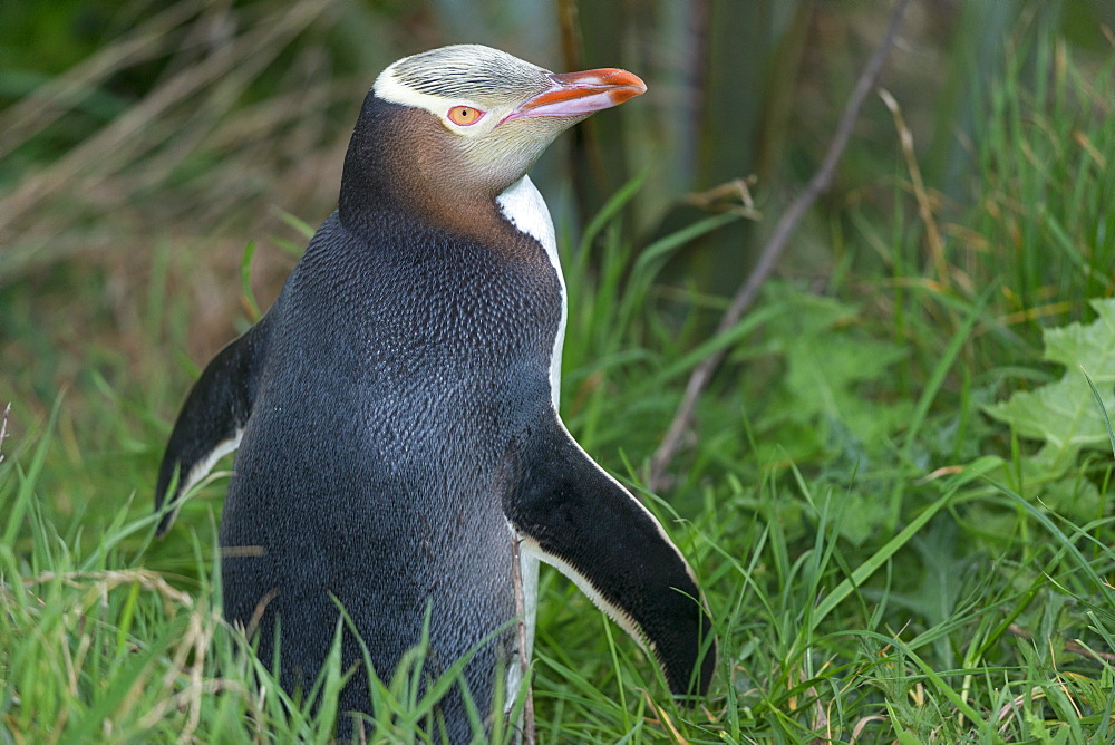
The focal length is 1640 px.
* **lens-to-penguin at 428,413 distance:** 100 cm
